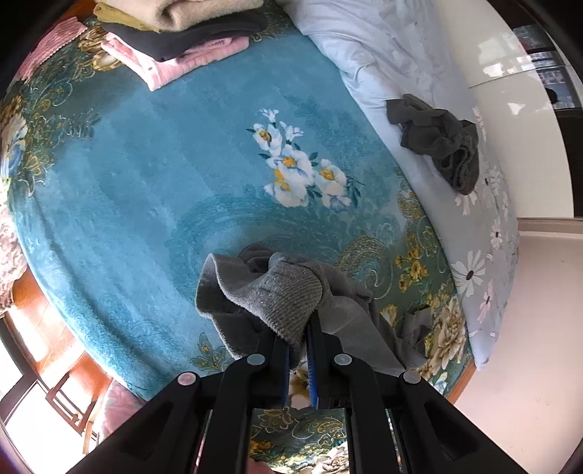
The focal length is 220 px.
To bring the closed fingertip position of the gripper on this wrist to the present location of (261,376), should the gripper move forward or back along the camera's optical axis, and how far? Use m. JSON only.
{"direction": "back", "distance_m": 0.058}

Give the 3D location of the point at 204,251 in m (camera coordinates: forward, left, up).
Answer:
(0.314, 0.133, 0.001)

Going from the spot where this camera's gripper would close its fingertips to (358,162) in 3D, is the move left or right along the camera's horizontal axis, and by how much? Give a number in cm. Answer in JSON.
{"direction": "right", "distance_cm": 12.6}

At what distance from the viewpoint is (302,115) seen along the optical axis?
13.96 inches

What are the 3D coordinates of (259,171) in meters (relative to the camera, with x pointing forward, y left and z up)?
(0.336, 0.055, 0.127)

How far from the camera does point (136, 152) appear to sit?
26.3 cm

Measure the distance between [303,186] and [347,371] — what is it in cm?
33.1

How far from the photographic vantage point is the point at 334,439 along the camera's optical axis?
395 mm

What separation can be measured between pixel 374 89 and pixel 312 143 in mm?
194

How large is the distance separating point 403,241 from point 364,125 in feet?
0.858

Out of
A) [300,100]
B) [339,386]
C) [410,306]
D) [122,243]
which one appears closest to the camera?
[339,386]

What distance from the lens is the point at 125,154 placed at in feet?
0.839

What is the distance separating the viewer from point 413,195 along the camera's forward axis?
45.5 cm

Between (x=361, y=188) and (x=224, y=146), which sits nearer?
(x=224, y=146)

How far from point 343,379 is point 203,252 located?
0.959ft

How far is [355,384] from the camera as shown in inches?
2.44

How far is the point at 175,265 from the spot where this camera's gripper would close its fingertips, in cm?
24.4

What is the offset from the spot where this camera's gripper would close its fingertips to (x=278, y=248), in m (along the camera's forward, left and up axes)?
(0.222, 0.025, 0.041)

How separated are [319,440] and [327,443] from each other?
0.106 feet

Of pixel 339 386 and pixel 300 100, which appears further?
pixel 300 100

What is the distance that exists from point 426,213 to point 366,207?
0.191 metres

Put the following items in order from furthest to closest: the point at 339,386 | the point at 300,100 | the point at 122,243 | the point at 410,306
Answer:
the point at 410,306
the point at 300,100
the point at 122,243
the point at 339,386

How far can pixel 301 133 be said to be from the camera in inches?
14.06

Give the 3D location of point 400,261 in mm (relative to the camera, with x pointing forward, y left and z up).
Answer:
(445, -229, -20)

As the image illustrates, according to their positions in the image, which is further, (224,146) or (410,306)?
(410,306)

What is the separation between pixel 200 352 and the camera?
1.029 feet

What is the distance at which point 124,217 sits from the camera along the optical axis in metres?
0.265
